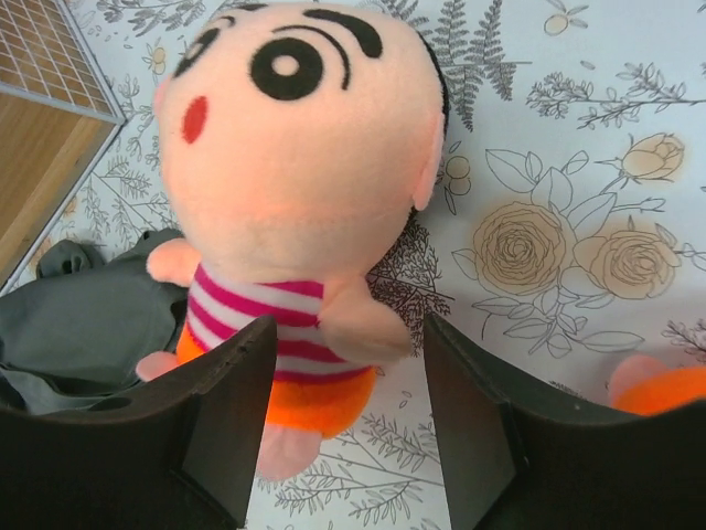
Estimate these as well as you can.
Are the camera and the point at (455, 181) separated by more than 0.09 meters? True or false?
true
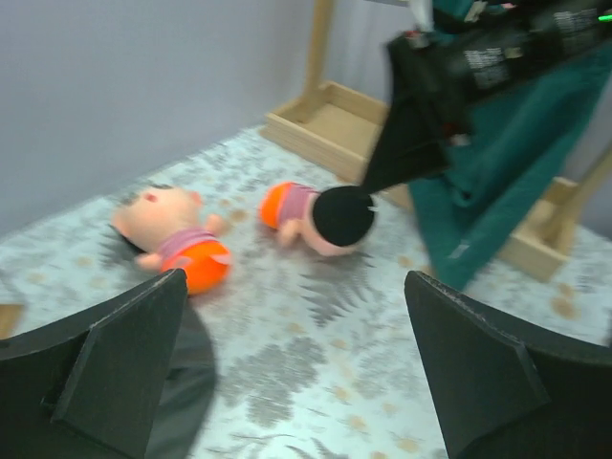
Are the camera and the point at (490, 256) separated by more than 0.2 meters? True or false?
true
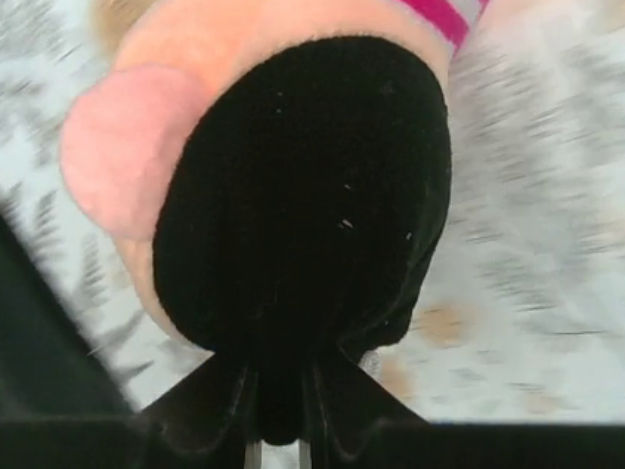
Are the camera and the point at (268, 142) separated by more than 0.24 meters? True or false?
false
